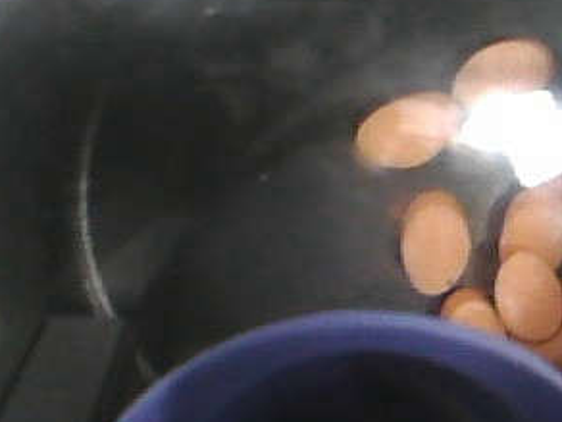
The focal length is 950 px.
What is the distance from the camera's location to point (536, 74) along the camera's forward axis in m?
0.232

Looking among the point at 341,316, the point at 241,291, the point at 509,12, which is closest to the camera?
the point at 341,316

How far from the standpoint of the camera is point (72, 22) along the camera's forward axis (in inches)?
9.18

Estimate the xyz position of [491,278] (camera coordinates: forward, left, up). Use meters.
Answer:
(0.242, -0.054, -0.017)

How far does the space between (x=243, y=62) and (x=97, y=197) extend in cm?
5.3

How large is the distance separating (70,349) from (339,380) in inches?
1.20

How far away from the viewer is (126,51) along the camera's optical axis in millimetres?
238

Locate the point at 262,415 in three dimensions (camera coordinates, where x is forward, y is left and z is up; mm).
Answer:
(98, 2, -21)

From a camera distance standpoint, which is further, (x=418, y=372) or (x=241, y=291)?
(x=241, y=291)

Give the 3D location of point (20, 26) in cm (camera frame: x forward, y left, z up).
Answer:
(23.3, 6.2, 4.5)

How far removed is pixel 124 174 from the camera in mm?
251

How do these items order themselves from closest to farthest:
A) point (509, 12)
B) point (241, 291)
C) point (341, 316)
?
point (341, 316), point (509, 12), point (241, 291)

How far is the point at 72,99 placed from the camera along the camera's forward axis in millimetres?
241

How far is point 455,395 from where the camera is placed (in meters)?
0.094

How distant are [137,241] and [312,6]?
78mm

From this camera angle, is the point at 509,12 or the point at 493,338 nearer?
the point at 493,338

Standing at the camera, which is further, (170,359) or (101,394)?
(170,359)

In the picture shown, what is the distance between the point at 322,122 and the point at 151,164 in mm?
46

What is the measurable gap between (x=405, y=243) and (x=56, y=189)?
3.56 inches

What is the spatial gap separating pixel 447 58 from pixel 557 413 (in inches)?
6.15

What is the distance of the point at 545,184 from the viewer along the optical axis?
0.236 meters

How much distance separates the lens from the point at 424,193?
0.239m

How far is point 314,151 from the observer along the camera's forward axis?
24.5 centimetres
